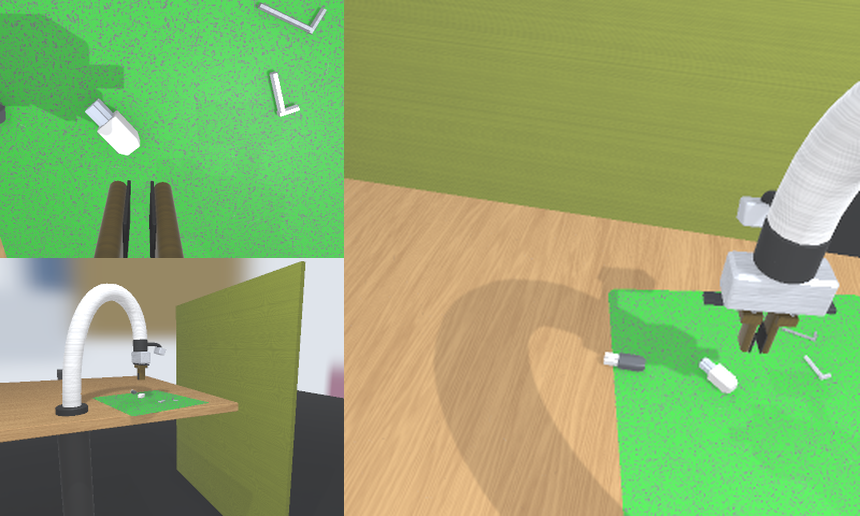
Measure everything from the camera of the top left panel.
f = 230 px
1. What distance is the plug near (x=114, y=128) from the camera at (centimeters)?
It's roughly 15.4 centimeters from the lens.
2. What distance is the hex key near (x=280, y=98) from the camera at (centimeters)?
It's roughly 17.0 centimeters from the lens.
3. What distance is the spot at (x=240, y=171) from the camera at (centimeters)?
It's roughly 19.6 centimeters from the lens.
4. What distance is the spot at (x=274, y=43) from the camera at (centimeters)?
It's roughly 15.9 centimeters from the lens.
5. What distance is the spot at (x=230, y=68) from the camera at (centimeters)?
It's roughly 16.2 centimeters from the lens.
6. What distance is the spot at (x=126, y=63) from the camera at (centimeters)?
It's roughly 15.1 centimeters from the lens.
